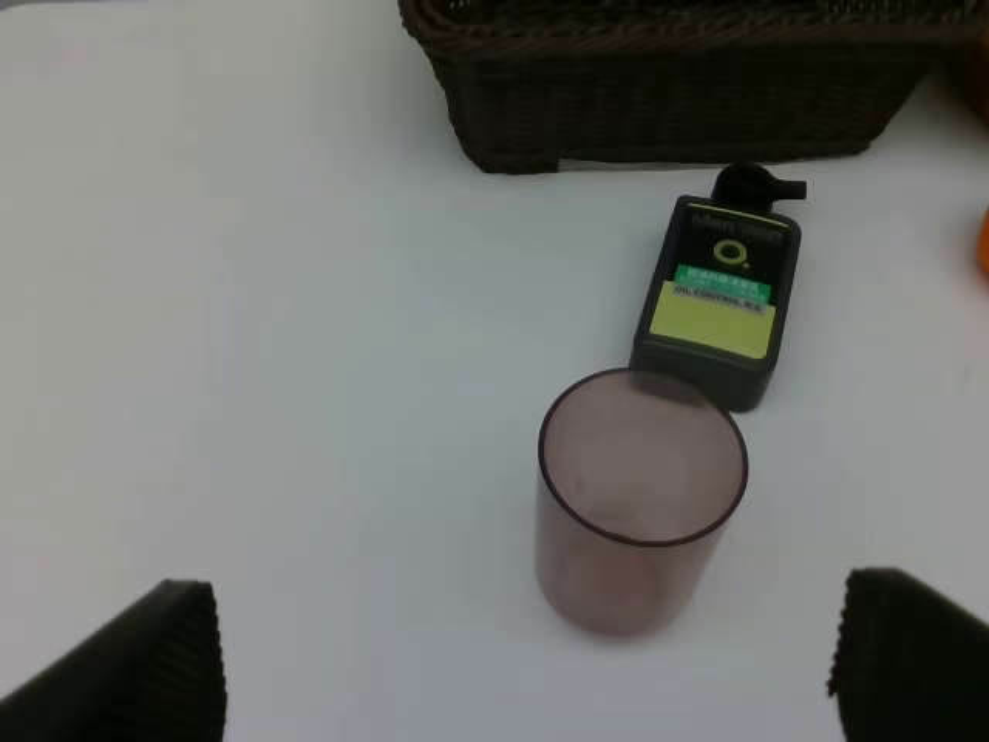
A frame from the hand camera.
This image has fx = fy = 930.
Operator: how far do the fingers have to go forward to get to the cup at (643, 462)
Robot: approximately 21.8 cm
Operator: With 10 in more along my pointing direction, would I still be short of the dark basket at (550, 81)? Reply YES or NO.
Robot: YES
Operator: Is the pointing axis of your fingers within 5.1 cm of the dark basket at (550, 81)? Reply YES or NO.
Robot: YES
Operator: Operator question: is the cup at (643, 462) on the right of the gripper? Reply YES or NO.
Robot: YES
